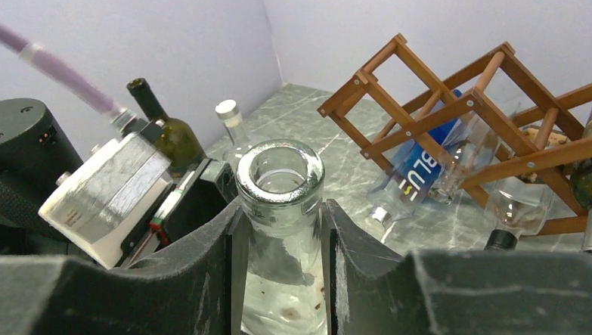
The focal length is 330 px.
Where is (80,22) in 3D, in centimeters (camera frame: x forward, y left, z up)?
(58.1, 38.3, 25.8)

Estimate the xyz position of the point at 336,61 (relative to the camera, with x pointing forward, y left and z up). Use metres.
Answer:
(0.829, -0.102, 0.269)

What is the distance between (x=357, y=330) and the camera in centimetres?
6.2

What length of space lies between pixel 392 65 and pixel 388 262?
727 millimetres

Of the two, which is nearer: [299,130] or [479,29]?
[479,29]

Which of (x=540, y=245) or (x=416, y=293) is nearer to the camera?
(x=416, y=293)

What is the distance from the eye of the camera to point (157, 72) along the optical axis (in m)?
0.712

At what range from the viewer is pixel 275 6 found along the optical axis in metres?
0.846

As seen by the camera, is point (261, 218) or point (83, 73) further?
point (83, 73)

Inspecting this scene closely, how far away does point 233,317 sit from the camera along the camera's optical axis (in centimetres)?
10.6

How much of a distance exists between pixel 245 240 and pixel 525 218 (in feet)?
1.340

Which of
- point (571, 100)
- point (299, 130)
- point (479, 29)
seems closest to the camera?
point (571, 100)

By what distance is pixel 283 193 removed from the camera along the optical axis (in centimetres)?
10.8

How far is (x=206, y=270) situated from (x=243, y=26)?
868 millimetres

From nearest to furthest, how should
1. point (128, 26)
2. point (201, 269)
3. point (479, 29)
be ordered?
point (201, 269)
point (479, 29)
point (128, 26)

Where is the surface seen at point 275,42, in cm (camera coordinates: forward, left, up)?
(93.5, 5.8, 35.7)

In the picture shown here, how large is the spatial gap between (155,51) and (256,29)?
0.295 m

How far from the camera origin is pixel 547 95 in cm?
42.3

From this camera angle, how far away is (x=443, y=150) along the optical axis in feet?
1.475

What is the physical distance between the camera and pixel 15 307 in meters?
0.032

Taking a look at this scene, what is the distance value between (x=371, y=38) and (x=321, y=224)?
0.684 m

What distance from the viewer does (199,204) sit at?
0.215 m
